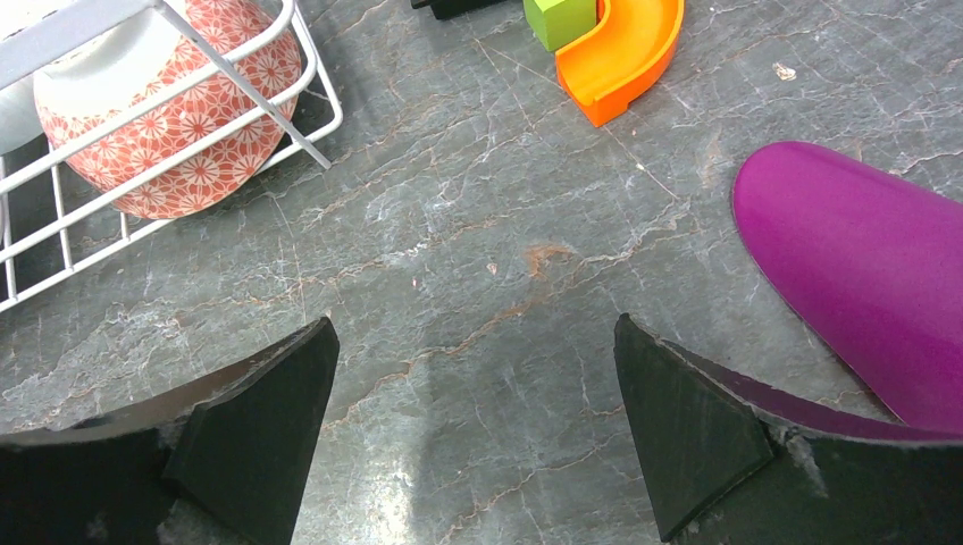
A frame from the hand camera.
As the camera sees it, on which side, left or right, is the purple scoop seen at (x=851, y=235) free to be touched without a sideways swipe also catching the green cube seen at (x=553, y=25)? Return JSON. Answer: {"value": "right"}
Someone told to hand over the left one of the purple scoop seen at (x=851, y=235) and the green cube seen at (x=553, y=25), as seen in this photo, gives the purple scoop seen at (x=851, y=235). Was that wrong? Return JSON. Answer: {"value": "yes"}
A scan reads the image's pixels row by row starting from the top. Which does it reach first, the green cube seen at (x=553, y=25) or the purple scoop seen at (x=851, y=235)? Return JSON. Answer: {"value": "the green cube"}
